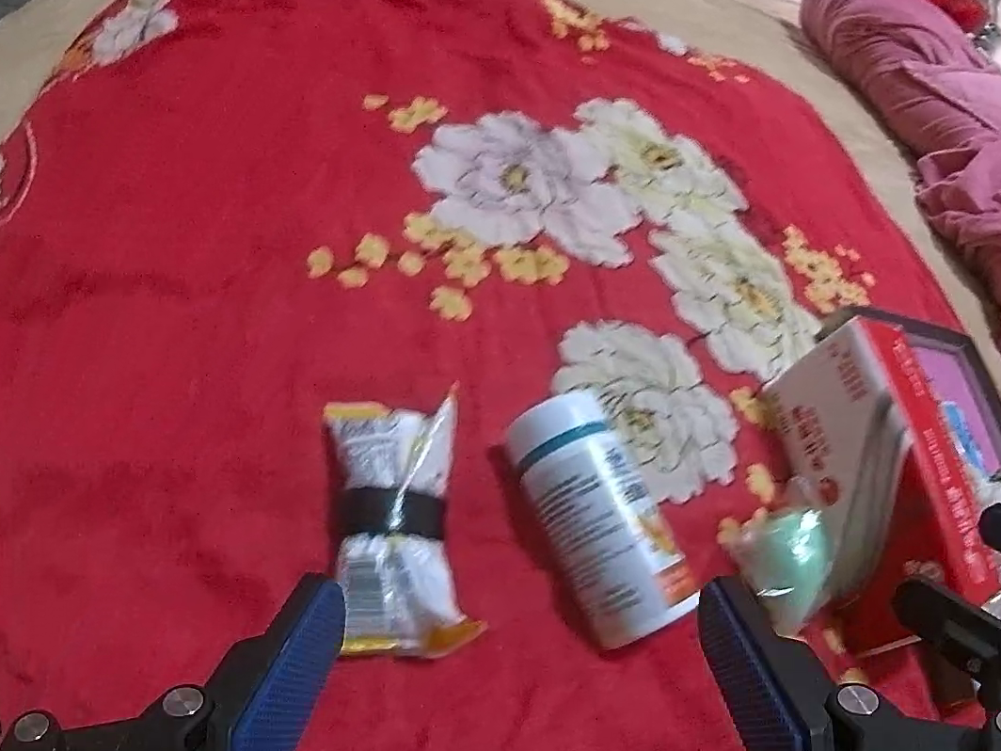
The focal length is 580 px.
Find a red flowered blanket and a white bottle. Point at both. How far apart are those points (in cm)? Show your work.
Red flowered blanket: at (160, 310), depth ≈ 24.5 cm
White bottle: at (597, 519), depth ≈ 23.5 cm
Offset in the image plane ≈ 23.3 cm
Depth offset = 24.5 − 23.5 = 1.0 cm
Straight-line distance = √(offset in the image plane² + depth offset²) = √(23.3² + 1.0²) = 23.3 cm
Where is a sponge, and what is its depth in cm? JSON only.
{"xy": [786, 569], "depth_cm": 26.2}
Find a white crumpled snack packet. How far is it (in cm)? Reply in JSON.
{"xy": [391, 523], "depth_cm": 21.6}
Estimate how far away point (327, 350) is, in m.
0.266
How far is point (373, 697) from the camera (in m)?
0.199
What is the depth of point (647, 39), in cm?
55.5
